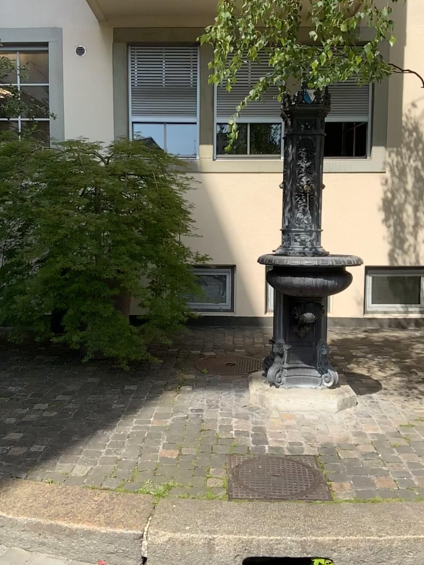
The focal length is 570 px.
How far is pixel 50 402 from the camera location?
3.90m

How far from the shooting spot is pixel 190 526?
2.48m

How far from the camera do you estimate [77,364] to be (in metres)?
4.85

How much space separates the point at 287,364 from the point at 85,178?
2.05 meters

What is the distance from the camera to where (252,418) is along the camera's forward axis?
3.65 meters

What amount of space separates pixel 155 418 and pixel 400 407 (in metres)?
1.63

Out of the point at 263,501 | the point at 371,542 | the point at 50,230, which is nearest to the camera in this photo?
the point at 371,542

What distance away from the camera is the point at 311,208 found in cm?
394

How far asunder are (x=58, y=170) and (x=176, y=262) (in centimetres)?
116

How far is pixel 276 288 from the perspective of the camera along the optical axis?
359 cm

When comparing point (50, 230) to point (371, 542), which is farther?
point (50, 230)

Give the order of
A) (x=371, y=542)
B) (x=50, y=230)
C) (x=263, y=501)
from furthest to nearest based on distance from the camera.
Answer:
1. (x=50, y=230)
2. (x=263, y=501)
3. (x=371, y=542)

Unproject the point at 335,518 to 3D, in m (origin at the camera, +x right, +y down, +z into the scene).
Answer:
(0.54, 1.02, 2.50)

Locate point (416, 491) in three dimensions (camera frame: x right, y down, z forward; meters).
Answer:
(0.98, 0.99, 2.74)

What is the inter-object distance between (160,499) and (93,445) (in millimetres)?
697

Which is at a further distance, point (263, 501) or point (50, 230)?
point (50, 230)

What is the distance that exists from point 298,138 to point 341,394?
5.83 ft

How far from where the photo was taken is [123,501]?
8.66 feet

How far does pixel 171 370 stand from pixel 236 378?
56cm

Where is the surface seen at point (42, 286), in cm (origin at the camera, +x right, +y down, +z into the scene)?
(-128, 3, 432)

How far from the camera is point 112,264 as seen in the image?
4.34 m

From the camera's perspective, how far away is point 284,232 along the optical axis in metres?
3.95
